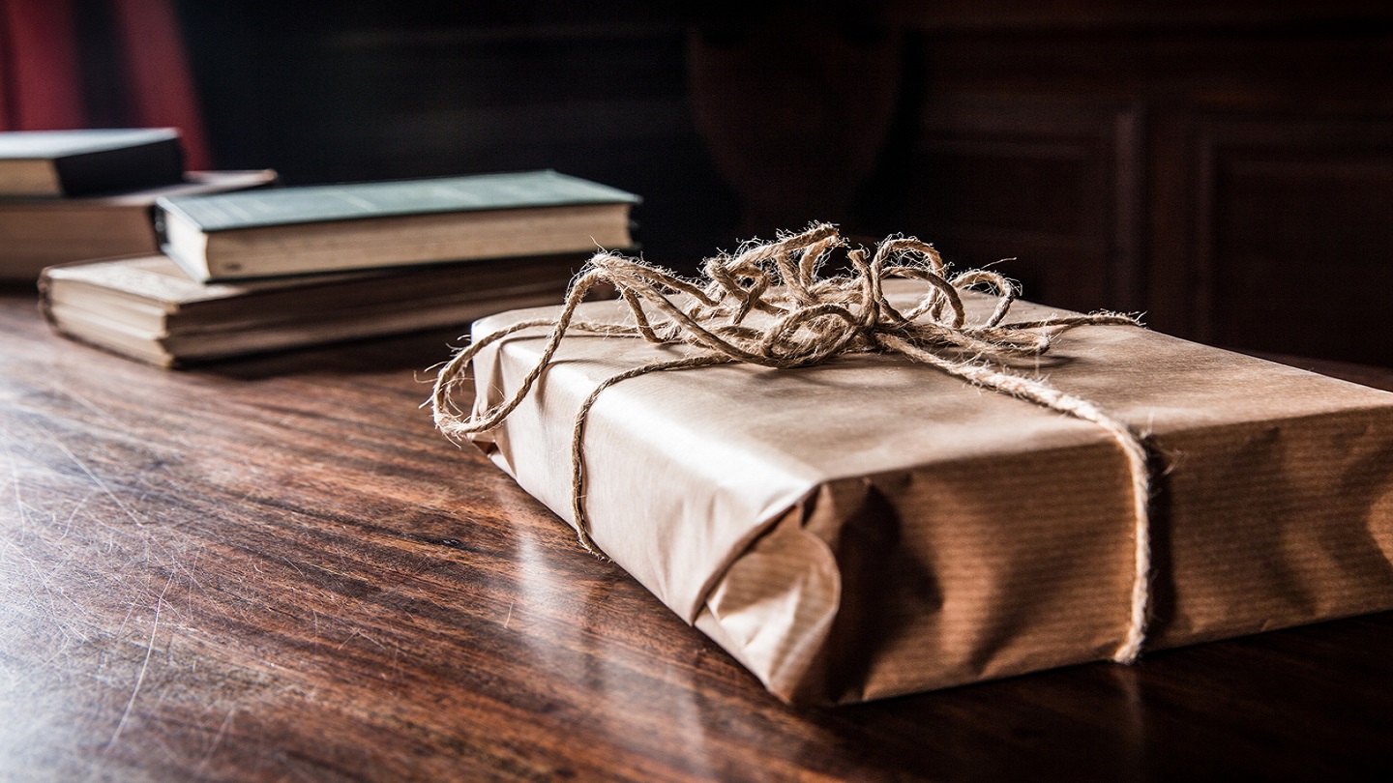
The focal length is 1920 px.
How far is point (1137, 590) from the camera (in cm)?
49.3
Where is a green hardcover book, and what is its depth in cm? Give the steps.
Location: (393, 226)
Opposite edges: (163, 234), (636, 201)
Size in pixels = √((636 − 163)² + (234 − 201)²) = 474 px
Physical size ≈ 20.0 cm
Depth = focal length × physical size / size in pixels = 1920 × 20.0 / 474 = 81.0 cm
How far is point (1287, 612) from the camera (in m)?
0.51
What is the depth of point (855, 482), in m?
0.48
